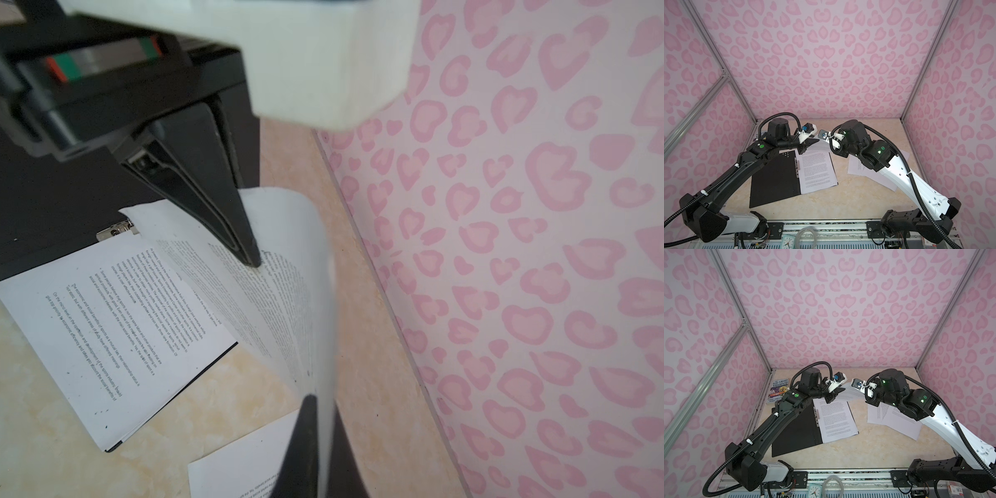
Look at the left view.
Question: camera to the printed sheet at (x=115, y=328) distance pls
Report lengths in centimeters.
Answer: 33.5 centimeters

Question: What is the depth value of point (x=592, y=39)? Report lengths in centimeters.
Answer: 39.2 centimeters

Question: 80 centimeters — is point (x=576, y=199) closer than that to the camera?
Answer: yes

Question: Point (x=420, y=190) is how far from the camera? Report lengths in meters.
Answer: 0.589 meters

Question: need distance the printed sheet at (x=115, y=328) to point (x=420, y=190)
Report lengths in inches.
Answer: 22.0 inches

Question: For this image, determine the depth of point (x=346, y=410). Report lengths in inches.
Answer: 19.7 inches

